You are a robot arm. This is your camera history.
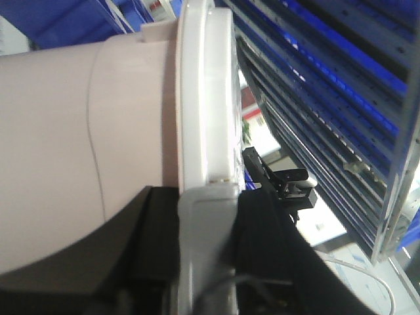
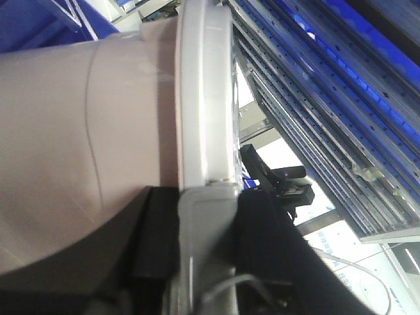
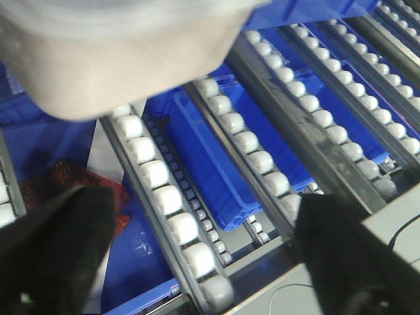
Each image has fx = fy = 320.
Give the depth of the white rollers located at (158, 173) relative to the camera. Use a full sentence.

The range from the camera to the white rollers located at (158, 173) is 36.1 centimetres.

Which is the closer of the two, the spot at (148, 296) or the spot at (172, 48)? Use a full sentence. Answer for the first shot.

Between the spot at (148, 296) and the spot at (172, 48), the lens is nearest to the spot at (148, 296).

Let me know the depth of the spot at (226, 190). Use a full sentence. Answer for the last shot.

Seen from the camera, the spot at (226, 190) lies at a depth of 82.0 centimetres.

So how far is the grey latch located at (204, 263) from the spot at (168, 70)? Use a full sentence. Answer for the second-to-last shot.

Taking depth into account, the grey latch located at (204, 263) and the spot at (168, 70) are 6.4 centimetres apart.

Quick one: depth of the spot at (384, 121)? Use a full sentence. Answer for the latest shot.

The distance between the lens and the spot at (384, 121) is 56.0 centimetres.

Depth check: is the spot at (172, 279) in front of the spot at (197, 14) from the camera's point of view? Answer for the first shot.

Yes.

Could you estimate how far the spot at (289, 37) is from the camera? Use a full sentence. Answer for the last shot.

Relative to the camera, the spot at (289, 37) sits at a depth of 68.1 centimetres.

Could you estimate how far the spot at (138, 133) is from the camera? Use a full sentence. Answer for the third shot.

In camera coordinates, the spot at (138, 133) has a depth of 39.3 centimetres.

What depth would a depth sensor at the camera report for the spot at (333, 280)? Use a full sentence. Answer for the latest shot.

The z-distance from the camera to the spot at (333, 280) is 9.1 centimetres.

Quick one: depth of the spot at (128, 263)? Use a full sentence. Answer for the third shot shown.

The picture puts the spot at (128, 263) at a depth of 82.6 centimetres.

